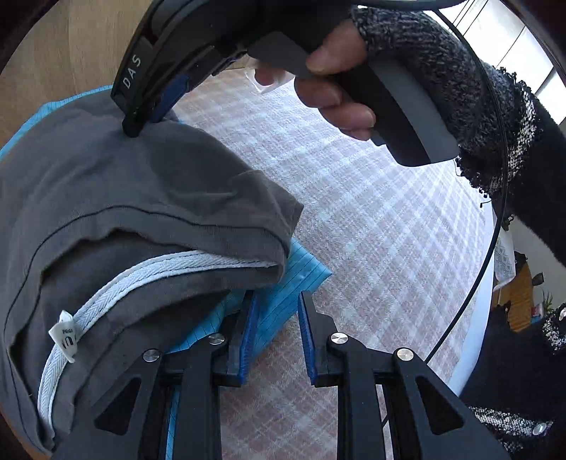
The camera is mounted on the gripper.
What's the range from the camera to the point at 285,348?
12.9 centimetres
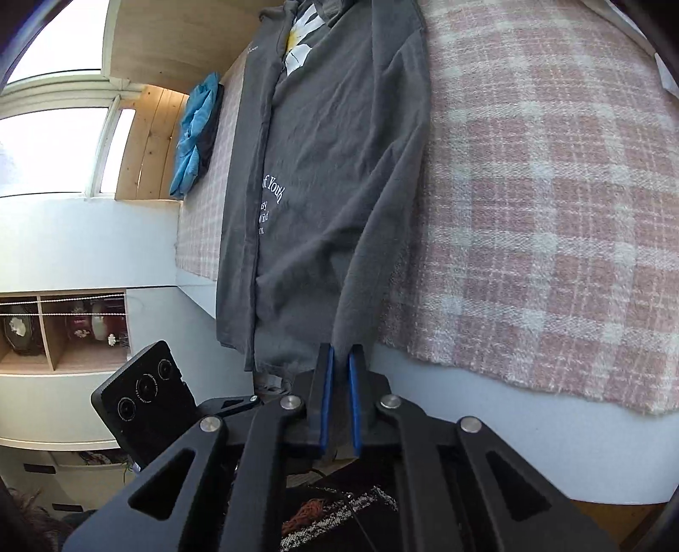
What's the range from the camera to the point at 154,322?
79.6 centimetres
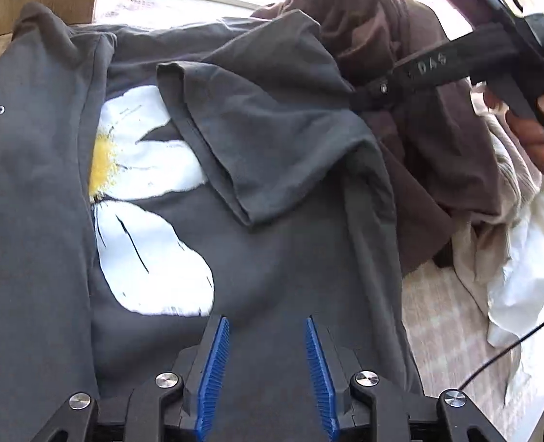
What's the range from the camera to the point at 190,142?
19.4 centimetres
